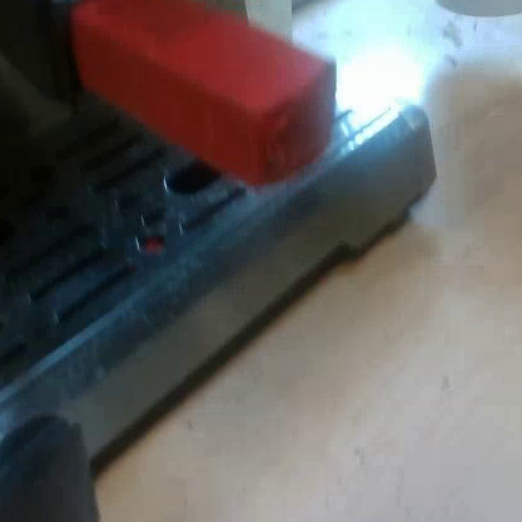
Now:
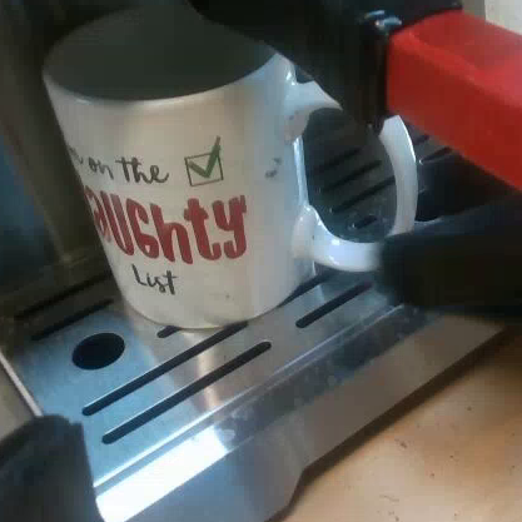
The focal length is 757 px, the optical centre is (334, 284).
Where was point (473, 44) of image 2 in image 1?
[156, 17]
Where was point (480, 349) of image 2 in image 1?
[261, 319]
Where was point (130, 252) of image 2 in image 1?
out of view
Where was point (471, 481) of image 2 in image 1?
[255, 450]
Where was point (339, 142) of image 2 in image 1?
[99, 115]
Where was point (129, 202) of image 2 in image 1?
out of view
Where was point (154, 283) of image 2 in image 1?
out of view
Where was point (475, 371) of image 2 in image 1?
[257, 340]
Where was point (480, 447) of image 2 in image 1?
[263, 415]
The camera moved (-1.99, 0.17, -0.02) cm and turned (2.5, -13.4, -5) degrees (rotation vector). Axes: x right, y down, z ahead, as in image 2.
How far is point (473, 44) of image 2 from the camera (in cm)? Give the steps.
In image 1: (156, 17)
Lens distortion: small
With the camera's turn undone = (156, 17) rotated by (-2.5, 13.4, 5) degrees = (359, 53)
Parallax in x = 359 - 473 = -114 px
Pixels from centre = 359 - 334 = 25 px
Depth = (focal length * move right - pixels from centre * move ahead) / parallax = (757 * (-1.99) - 25 * (-0.02)) / (-114) = (-1506.43 - (-0.5)) / (-114) = -1505.93 / (-114) = 13.2 cm
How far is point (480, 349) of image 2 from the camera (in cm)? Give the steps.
In image 1: (261, 319)
Lens distortion: small
With the camera's turn undone = (261, 319) rotated by (-2.5, 13.4, 5) degrees = (435, 354)
Parallax in x = 435 - 480 = -45 px
Pixels from centre = 435 - 334 = 101 px
Depth = (focal length * move right - pixels from centre * move ahead) / parallax = (757 * (-1.99) - 101 * (-0.02)) / (-45) = (-1506.43 - (-2.02)) / (-45) = -1504.41 / (-45) = 33.4 cm
